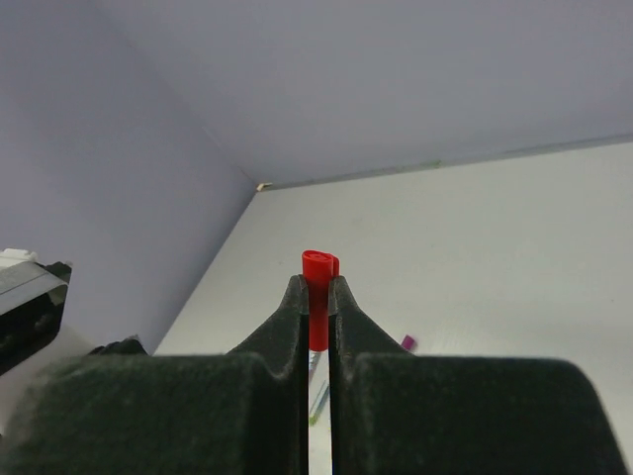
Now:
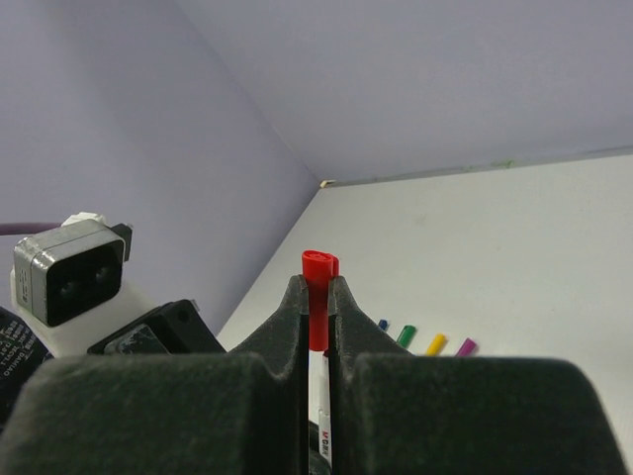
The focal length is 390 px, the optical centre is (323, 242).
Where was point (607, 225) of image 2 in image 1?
[526, 219]
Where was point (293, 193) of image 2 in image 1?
[229, 198]
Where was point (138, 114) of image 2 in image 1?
[51, 118]
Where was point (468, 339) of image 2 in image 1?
[407, 336]
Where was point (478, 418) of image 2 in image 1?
on the gripper
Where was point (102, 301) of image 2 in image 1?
moved
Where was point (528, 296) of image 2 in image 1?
[461, 290]
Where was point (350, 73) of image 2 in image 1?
[281, 76]
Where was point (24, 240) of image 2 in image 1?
moved
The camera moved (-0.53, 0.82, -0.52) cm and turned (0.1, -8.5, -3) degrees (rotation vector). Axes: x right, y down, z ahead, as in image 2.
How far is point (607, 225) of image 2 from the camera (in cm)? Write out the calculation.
Match in image 1: (526, 219)
Lens distortion: small
Without the rotation = (526, 219) rotated by (-0.1, 8.5, 3) degrees = (607, 231)
Disparity in y = 231 − 225 = 6 px, too small to triangulate
Depth ≈ 48.2 cm
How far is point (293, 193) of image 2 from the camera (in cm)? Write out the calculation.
Match in image 1: (229, 198)
Lens distortion: small
Without the rotation = (229, 198) rotated by (-0.1, 8.5, 3) degrees = (291, 196)
Disparity in y = 196 − 193 = 3 px, too small to triangulate
Depth ≈ 102.2 cm
